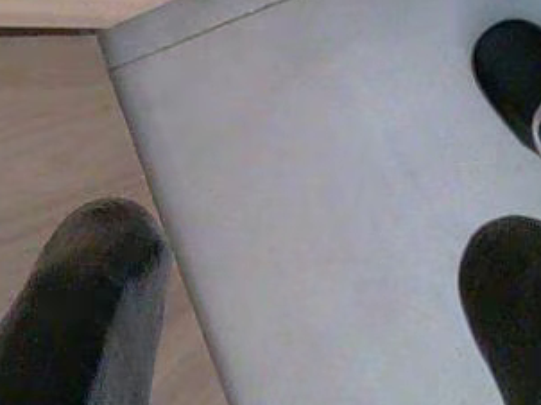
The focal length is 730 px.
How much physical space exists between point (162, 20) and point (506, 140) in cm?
33.6

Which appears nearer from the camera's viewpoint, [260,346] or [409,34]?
[409,34]

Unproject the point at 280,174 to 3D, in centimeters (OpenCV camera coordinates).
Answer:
(0.9, -2.7, 70.0)

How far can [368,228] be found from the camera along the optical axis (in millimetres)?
687

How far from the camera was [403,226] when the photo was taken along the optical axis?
676 millimetres

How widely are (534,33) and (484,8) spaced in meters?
0.046

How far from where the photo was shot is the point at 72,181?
598 millimetres

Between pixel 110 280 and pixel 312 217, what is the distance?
62.4 cm

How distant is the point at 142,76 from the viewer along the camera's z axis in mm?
715

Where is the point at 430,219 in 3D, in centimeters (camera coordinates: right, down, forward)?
(14.7, 1.6, 66.7)

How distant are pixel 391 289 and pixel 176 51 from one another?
1.006 ft

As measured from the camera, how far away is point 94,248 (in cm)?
8.5

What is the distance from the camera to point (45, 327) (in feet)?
0.230

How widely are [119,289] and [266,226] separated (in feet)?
2.097

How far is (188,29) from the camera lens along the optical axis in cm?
69.0

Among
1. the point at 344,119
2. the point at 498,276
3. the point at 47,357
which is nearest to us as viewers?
the point at 47,357

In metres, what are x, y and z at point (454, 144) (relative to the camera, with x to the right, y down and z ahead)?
(0.162, -0.051, 0.644)

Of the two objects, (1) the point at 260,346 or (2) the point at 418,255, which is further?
(1) the point at 260,346

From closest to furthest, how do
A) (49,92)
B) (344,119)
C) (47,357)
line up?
(47,357) < (49,92) < (344,119)

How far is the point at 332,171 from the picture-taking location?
0.683 meters

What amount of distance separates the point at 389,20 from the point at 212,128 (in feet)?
0.644

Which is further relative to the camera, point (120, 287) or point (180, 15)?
point (180, 15)

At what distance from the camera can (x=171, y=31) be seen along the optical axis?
69.5 cm
